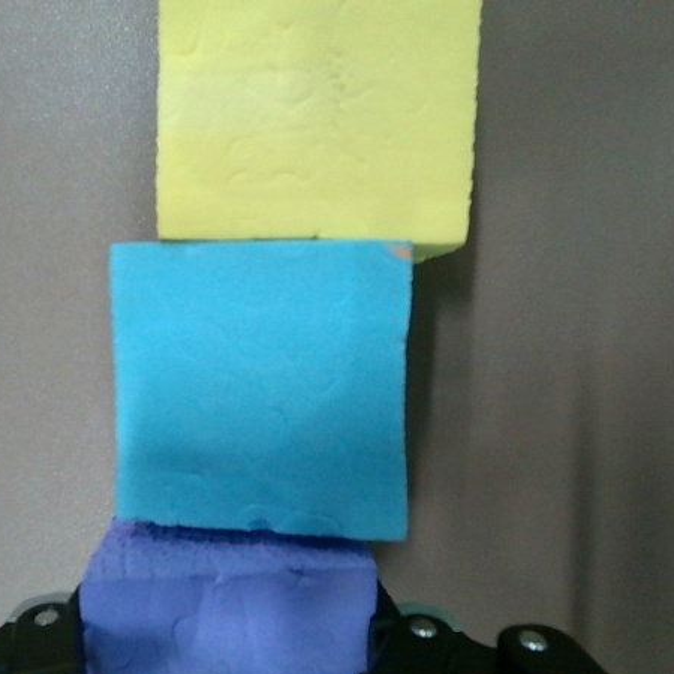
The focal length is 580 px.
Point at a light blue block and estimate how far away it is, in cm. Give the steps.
Pixel: (259, 351)
Opposite edges: (117, 390), (403, 390)
Apparent span = 403 - 117 = 286 px
Actual span: about 5.8 cm
Distance from the camera = focal length * actual span / apparent span = 580 * 5.8 / 286 = 11.8 cm
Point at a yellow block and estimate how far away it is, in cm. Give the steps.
Pixel: (316, 119)
Opposite edges: (159, 125), (472, 129)
Apparent span = sqrt((472 - 159)^2 + (129 - 125)^2) = 313 px
Actual span: about 6.1 cm
Distance from the camera = focal length * actual span / apparent span = 580 * 6.1 / 313 = 11.3 cm
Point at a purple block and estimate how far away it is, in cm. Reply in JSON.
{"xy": [213, 625], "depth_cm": 10.9}
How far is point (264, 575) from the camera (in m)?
0.109
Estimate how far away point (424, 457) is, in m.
0.179
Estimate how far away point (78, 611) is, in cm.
11.9
